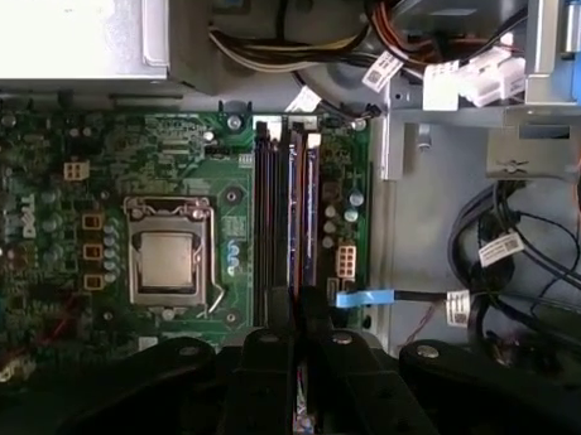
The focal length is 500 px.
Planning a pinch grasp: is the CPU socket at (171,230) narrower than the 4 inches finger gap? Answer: Yes.
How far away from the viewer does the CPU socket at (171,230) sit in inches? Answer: 11.6 inches.
